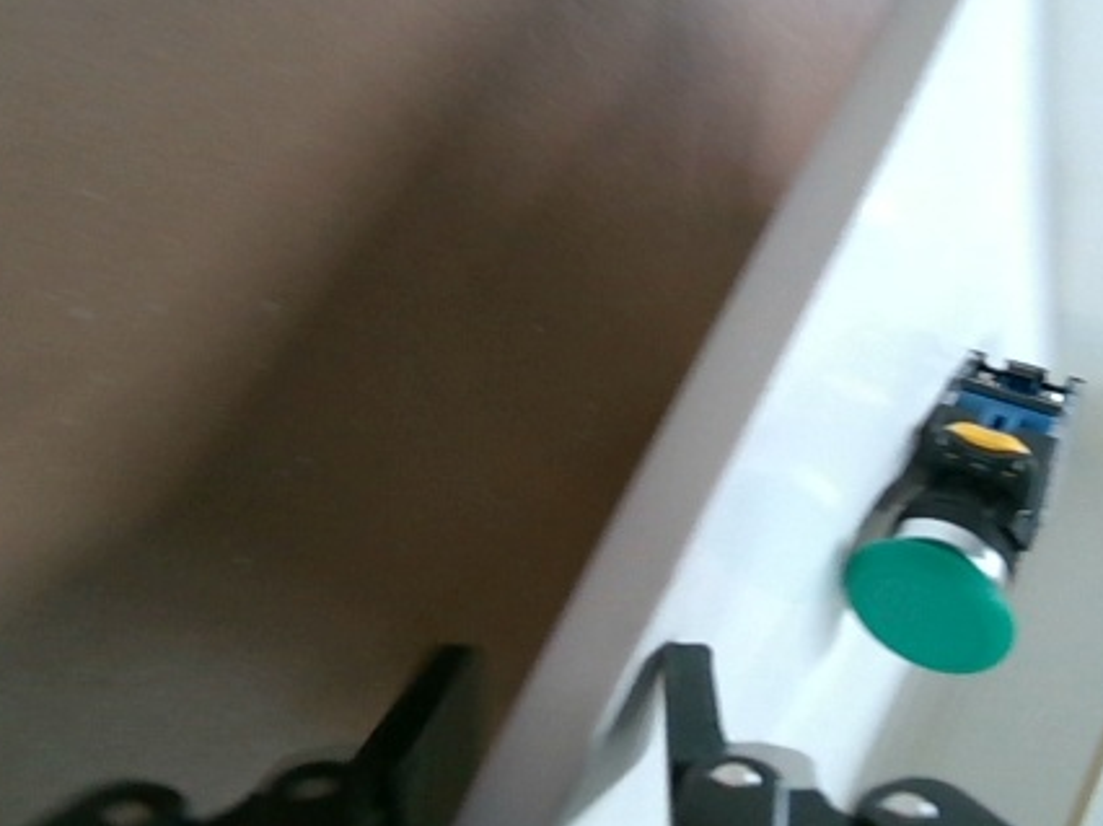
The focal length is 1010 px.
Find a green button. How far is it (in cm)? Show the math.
Position in the image: (920, 596)
Edge pixels: (862, 547), (996, 662)
Apparent size = sqrt((996 - 862)^2 + (662 - 547)^2) = 177 px
Physical size ≈ 3.7 cm
Depth = focal length * physical size / apparent size = 1010 * 3.7 / 177 = 21.1 cm
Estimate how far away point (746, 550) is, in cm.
17.7
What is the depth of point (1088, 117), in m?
0.261
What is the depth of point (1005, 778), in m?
0.303
